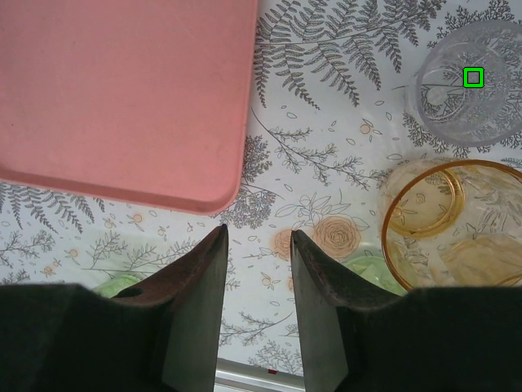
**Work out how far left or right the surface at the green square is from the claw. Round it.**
6 in right.

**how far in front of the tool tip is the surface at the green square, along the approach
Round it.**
5 in.

